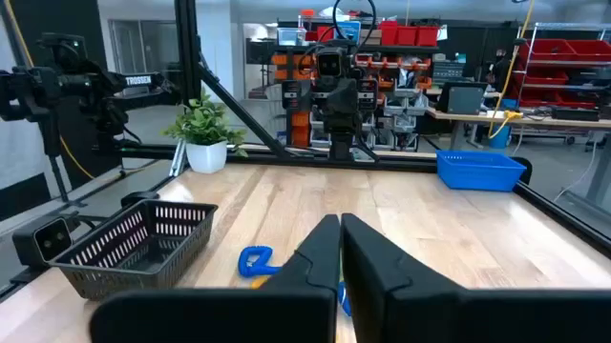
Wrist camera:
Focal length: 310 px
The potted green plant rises 0.144 metres from the tabletop.
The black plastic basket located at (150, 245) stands 0.052 metres high.
